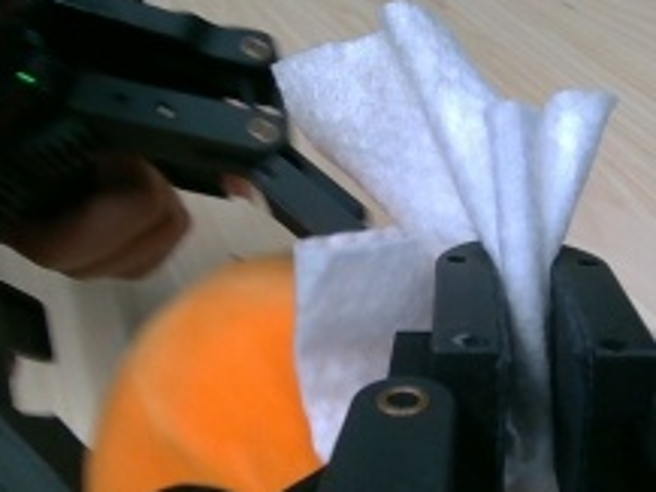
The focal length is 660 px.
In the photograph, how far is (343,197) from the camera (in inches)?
5.94

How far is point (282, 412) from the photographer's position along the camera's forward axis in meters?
0.103

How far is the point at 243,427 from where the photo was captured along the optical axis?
102 millimetres

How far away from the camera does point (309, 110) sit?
5.38 inches

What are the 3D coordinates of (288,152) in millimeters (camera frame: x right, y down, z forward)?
(-8, -22, 158)

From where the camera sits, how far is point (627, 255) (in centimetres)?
24.2

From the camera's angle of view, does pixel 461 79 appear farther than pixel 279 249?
No

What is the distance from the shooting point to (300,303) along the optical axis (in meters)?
0.109

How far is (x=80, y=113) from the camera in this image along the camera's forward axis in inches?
6.27

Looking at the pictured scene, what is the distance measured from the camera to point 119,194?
0.654 ft

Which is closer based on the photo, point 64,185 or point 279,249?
point 64,185

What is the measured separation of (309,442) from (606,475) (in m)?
0.046

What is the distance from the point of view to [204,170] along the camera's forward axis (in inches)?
6.61

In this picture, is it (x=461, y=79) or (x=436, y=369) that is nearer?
(x=436, y=369)

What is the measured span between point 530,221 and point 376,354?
33mm

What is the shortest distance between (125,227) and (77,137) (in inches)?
1.76

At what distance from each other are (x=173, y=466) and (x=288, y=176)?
0.073 meters

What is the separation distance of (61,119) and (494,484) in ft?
0.431

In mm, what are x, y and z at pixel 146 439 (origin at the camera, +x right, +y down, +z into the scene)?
(-26, 29, 104)

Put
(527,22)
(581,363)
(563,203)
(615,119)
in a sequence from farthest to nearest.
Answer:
(527,22)
(615,119)
(563,203)
(581,363)

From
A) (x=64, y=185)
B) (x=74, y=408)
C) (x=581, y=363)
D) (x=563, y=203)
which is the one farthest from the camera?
(x=74, y=408)

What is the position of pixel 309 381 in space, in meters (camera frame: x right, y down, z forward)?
(-0.002, 0.021, 0.105)
